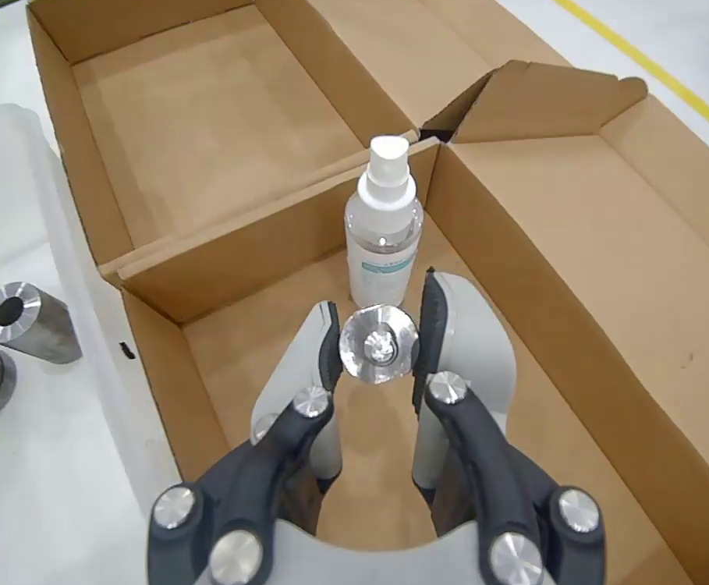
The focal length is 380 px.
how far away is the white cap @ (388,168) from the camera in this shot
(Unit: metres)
0.150
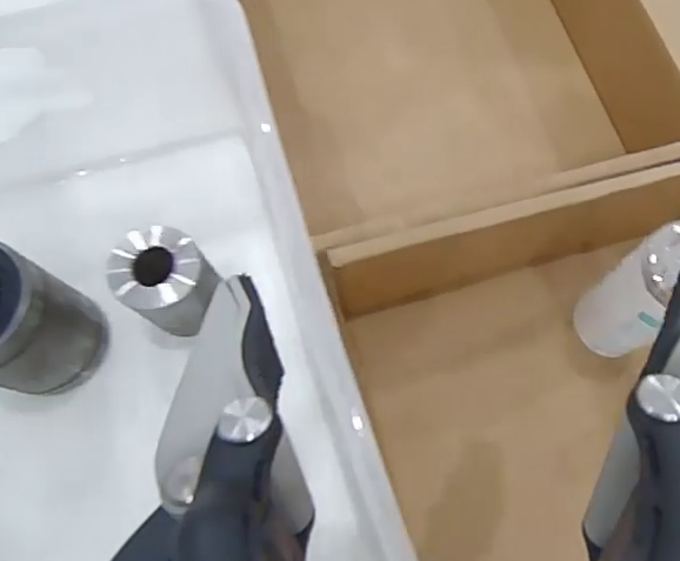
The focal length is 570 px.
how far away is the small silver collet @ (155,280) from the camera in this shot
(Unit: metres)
0.273
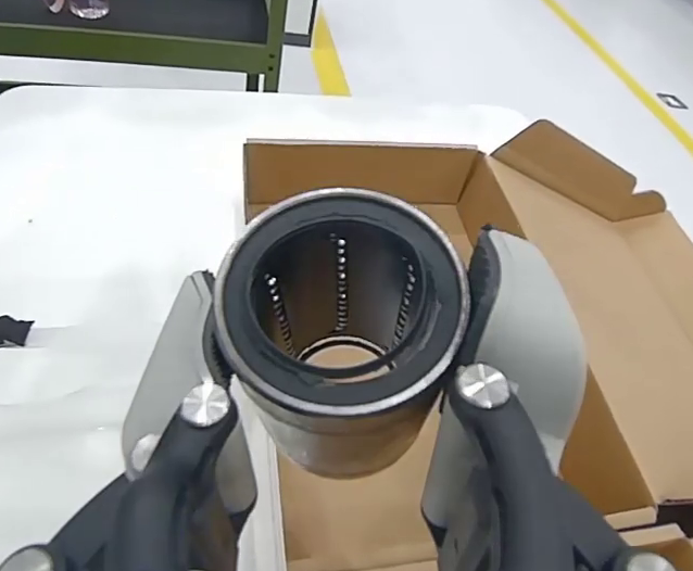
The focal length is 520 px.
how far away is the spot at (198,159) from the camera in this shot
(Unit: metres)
0.504
